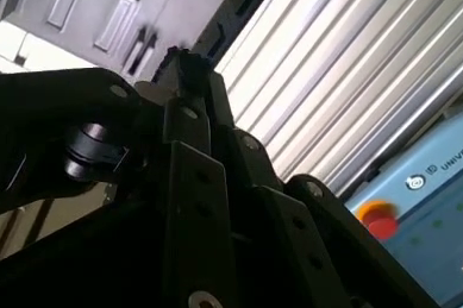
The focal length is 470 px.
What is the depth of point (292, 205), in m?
0.096
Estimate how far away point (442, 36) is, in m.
0.397
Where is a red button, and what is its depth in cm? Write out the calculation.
Location: (381, 221)
Opposite edges: (371, 209), (393, 234)
Apparent span = sqrt((393 - 371)**2 + (234 - 209)**2) = 33 px
Physical span ~ 2.9 cm
Depth = focal length * physical span / apparent span = 470 * 2.9 / 33 = 41.3 cm
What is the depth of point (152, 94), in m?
0.126
